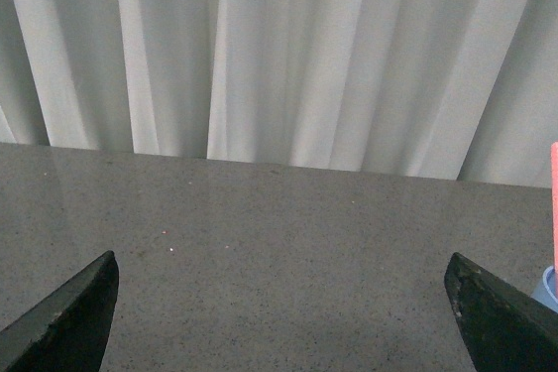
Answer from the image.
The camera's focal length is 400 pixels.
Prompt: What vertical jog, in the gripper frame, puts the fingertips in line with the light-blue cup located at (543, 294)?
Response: 0.170 m down.

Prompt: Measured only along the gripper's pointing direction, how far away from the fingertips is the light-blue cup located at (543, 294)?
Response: 0.155 m.

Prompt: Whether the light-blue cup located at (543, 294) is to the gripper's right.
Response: Yes.

